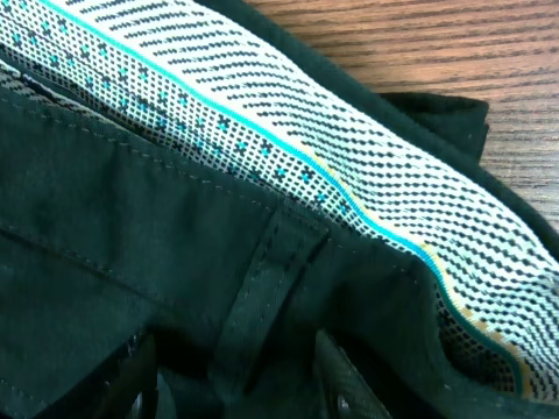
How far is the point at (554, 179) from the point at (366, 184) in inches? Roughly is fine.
2 in

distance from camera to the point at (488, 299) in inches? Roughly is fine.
4 in

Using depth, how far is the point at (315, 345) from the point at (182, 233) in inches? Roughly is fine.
2 in

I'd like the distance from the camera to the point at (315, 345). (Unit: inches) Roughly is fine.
4 in

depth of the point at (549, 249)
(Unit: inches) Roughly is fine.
3 in

